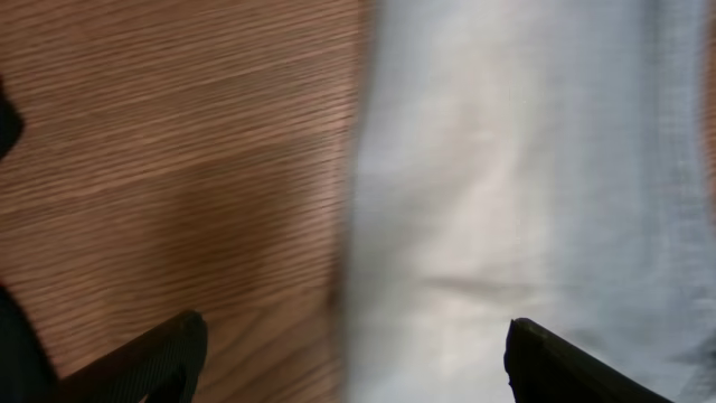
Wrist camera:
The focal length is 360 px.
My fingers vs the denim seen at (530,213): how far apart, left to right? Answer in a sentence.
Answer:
To line the gripper up with the denim seen at (530,213), it needs to move 4 in right.
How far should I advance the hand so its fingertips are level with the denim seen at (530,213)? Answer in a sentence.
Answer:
Only counting the approach direction, the denim seen at (530,213) is forward of the fingertip plane by 5 in.
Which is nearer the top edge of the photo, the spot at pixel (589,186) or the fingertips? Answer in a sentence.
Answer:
The spot at pixel (589,186) is closer to the top edge than the fingertips.
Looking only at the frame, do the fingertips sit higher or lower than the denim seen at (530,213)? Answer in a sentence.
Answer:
The fingertips are lower in the frame.
